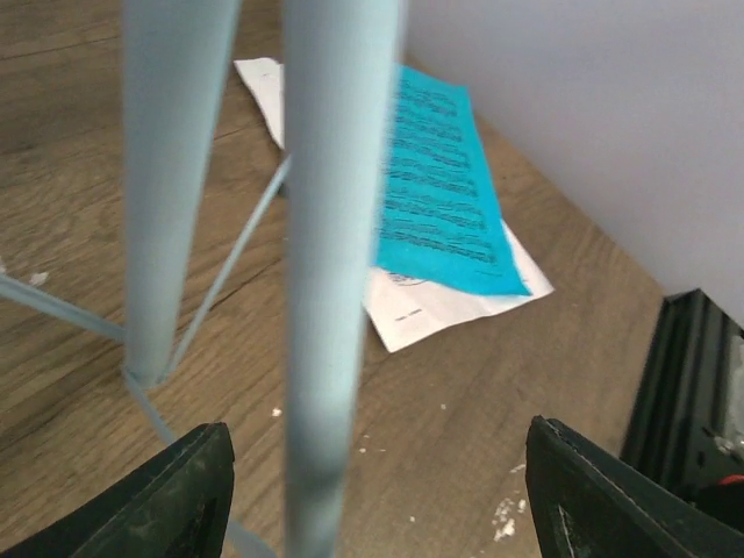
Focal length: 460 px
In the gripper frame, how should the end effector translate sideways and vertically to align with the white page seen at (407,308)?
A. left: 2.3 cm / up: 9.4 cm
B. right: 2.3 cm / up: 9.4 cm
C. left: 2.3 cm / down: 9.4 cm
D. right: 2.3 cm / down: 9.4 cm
D
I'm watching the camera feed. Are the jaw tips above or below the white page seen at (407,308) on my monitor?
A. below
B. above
A
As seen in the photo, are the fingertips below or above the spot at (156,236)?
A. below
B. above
A
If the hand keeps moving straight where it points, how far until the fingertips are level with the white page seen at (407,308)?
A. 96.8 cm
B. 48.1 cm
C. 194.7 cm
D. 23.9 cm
D
